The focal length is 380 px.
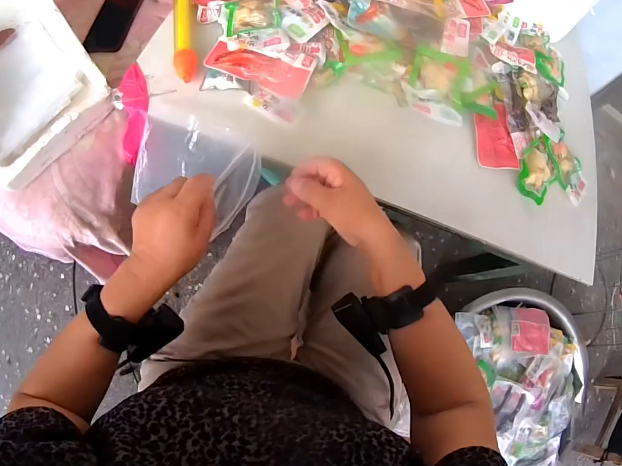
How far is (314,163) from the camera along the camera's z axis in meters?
0.38

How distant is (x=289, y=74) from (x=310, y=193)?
7.45 inches

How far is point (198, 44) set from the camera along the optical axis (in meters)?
0.46

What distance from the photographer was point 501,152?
51.0cm

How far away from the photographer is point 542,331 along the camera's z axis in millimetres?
792

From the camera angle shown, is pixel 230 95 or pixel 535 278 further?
pixel 535 278

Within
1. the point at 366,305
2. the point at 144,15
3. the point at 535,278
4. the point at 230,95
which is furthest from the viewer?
the point at 535,278

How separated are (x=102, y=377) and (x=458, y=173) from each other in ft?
1.66

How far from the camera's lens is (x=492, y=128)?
1.698 feet

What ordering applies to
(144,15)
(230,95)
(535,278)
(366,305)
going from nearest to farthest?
(366,305) < (230,95) < (144,15) < (535,278)

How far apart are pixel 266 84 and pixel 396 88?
0.18 m

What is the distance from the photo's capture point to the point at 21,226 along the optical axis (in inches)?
17.40

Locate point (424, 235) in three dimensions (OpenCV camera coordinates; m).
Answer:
(0.313, 0.009, 1.006)

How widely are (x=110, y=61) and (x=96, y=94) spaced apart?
0.10 meters

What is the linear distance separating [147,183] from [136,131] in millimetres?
71

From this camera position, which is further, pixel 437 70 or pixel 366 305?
pixel 437 70

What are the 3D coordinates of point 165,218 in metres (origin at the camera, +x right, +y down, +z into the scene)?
(-0.126, -0.011, 0.310)

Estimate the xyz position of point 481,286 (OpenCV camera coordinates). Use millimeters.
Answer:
(480, 159, 984)

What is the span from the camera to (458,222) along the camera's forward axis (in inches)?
19.32

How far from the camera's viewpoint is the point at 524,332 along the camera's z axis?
2.547 feet

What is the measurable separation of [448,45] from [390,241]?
0.34m

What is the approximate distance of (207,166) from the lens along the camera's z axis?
0.40 metres
